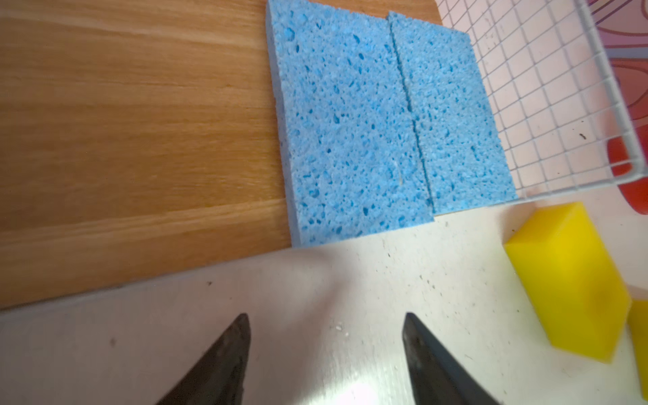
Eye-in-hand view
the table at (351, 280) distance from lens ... 125mm
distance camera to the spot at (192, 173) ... 94mm
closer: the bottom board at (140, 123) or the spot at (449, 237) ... the bottom board at (140, 123)
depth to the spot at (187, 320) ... 94mm
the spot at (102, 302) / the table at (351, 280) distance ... 106mm
